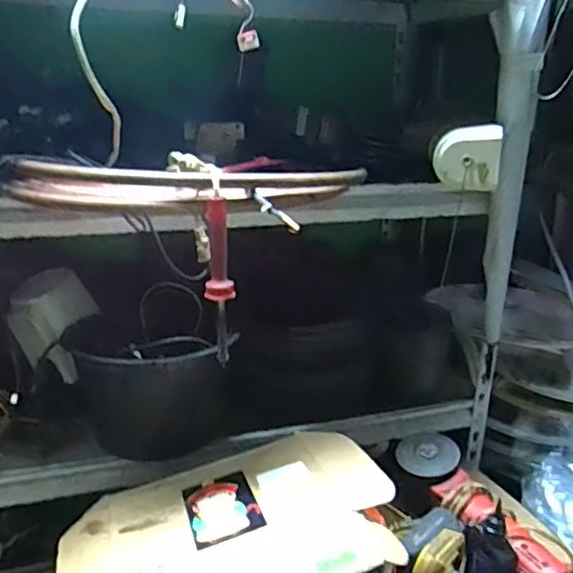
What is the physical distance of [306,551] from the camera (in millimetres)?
589

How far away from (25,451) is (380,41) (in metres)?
0.97

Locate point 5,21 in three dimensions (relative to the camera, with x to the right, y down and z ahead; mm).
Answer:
(-416, -392, 869)

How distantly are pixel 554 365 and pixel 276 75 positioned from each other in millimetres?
745

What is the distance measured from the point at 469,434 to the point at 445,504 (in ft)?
0.81

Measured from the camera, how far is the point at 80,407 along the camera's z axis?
876mm

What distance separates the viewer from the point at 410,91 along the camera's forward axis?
4.035 feet

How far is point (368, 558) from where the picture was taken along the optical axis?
0.57 metres

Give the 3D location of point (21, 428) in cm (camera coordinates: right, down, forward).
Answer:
(-38.2, 20.5, 84.7)

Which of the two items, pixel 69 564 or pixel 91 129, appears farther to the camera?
pixel 91 129

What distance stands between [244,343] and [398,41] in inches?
27.64

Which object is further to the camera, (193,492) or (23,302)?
(23,302)

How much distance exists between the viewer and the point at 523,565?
72.3 cm

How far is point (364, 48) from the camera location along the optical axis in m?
1.17

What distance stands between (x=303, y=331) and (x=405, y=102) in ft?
1.94

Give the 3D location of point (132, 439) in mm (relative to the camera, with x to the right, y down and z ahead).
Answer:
(-228, 227, 870)

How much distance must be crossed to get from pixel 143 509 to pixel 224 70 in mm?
733

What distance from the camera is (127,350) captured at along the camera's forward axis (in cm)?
81.6

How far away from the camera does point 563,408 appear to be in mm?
1032

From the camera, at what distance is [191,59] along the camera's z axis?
1.03m

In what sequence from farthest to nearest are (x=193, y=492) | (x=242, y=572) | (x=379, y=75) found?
(x=379, y=75) → (x=193, y=492) → (x=242, y=572)

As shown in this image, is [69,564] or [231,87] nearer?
[69,564]

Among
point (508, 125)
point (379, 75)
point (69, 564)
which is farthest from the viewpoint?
point (379, 75)
